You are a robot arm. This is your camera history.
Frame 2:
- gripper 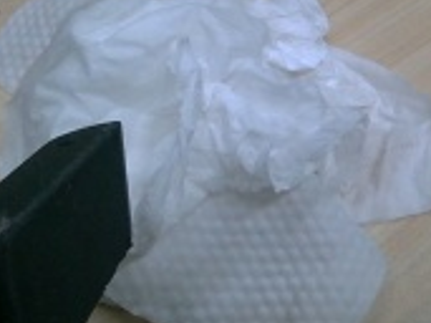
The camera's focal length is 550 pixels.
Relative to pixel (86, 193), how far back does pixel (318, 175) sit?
Estimated 68mm.
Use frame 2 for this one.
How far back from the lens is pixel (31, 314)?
Around 72mm.
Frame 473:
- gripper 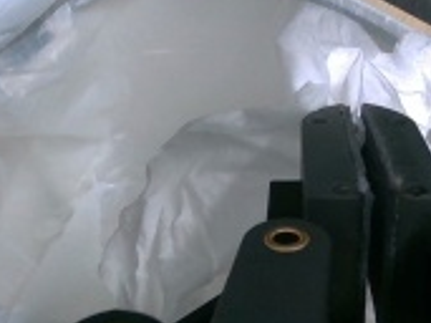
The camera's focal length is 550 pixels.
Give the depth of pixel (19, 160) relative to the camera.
Its depth is about 249mm.
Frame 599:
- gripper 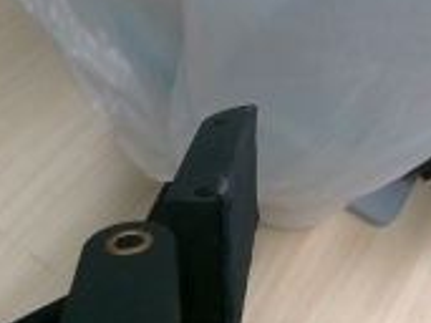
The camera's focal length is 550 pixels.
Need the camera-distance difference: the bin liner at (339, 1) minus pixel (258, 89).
Close to -32mm.
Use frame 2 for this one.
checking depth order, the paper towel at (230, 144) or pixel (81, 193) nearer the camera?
Looks like pixel (81, 193).
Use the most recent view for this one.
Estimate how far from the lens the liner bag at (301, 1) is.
148mm, roughly.
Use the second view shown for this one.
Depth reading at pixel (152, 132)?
Pixel (152, 132) sits about 312mm away.
